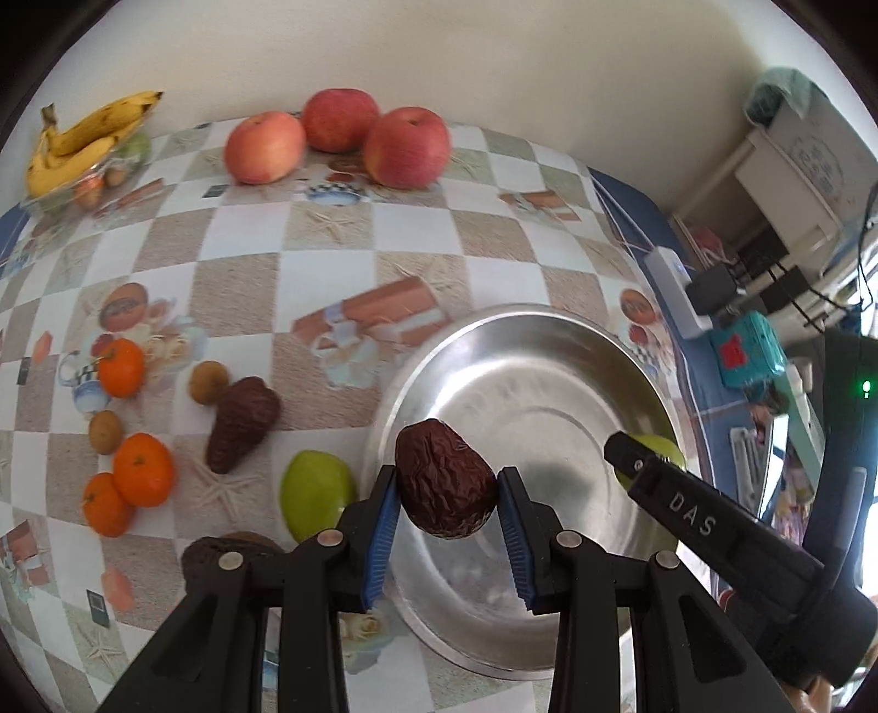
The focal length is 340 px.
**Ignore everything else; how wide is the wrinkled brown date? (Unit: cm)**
4.4

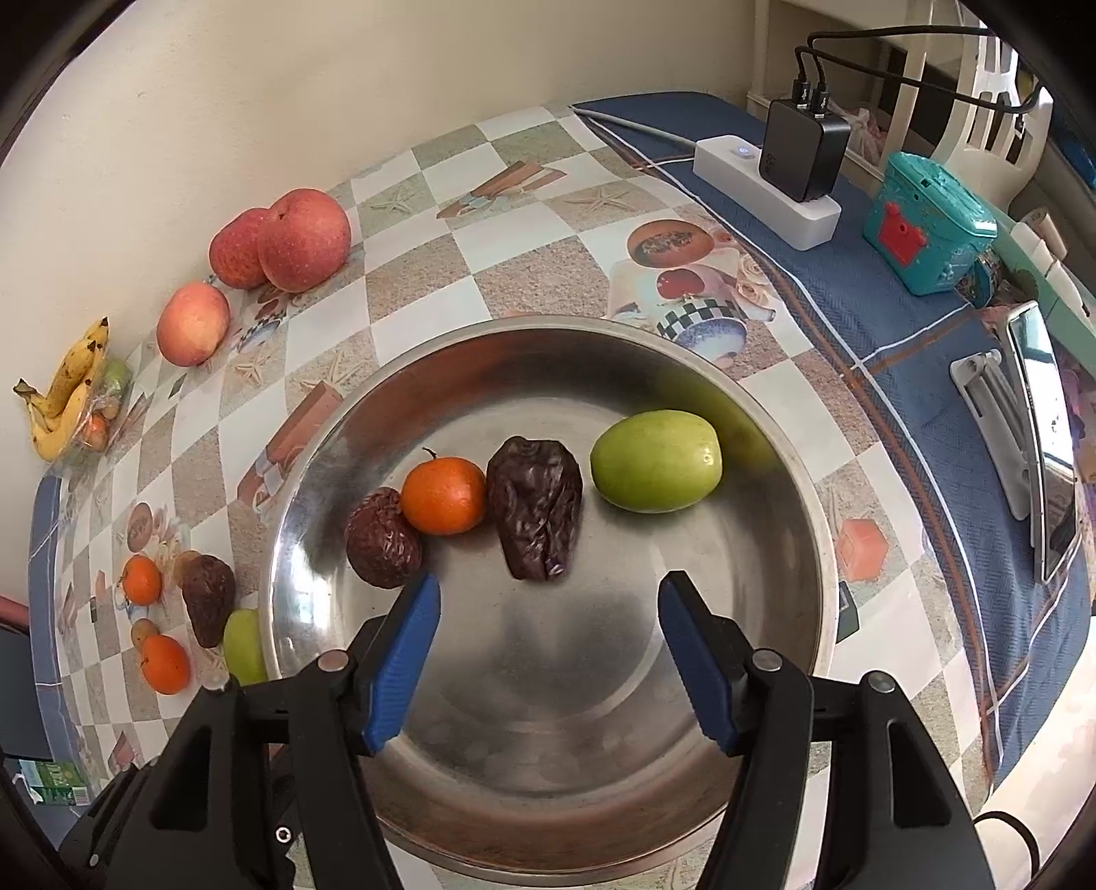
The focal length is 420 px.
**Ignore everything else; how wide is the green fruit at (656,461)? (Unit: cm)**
4.9

